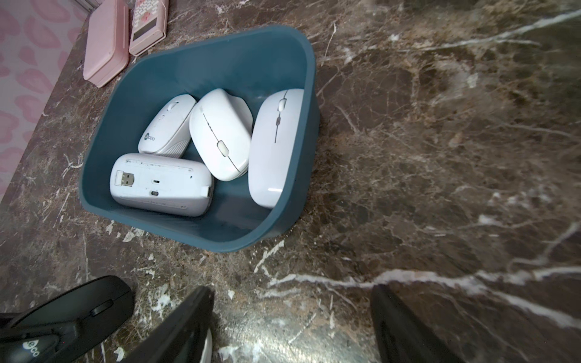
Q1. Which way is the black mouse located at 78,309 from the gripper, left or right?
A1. left

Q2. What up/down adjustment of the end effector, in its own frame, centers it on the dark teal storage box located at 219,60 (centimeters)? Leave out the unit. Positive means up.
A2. 9.9

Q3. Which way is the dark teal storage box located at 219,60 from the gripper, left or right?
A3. left

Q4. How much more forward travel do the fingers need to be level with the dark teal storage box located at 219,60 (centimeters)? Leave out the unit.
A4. 16.7

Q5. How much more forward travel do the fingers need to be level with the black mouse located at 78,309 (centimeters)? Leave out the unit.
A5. 5.3

